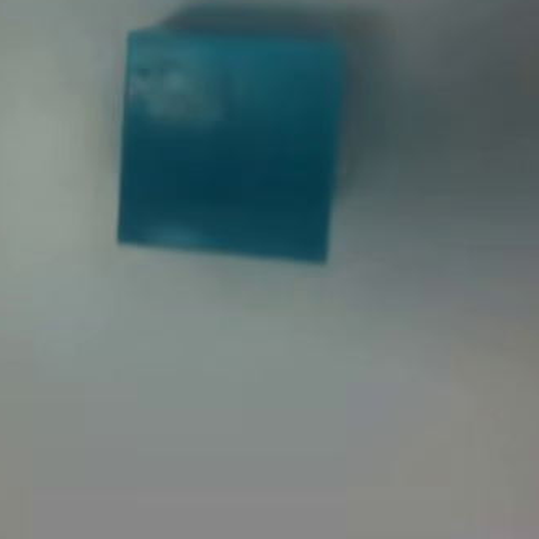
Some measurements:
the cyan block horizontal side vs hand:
Right.
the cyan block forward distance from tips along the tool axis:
7.7 cm.
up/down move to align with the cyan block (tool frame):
Up: 0.7 cm.
